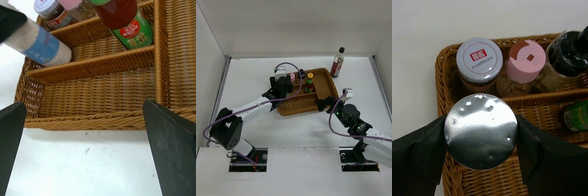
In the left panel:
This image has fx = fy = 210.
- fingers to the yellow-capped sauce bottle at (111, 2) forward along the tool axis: 0.15 meters
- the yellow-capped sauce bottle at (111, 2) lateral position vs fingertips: 0.03 meters to the right
